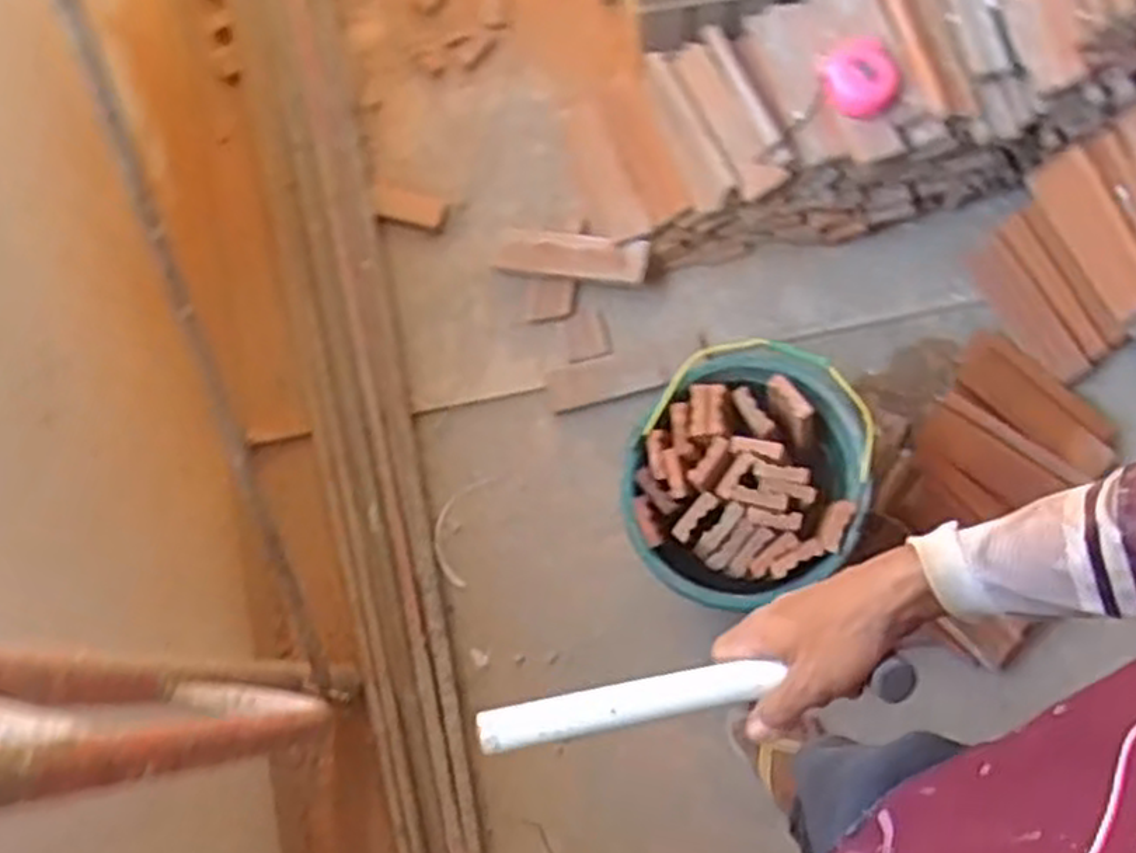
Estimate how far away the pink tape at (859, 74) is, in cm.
131.6
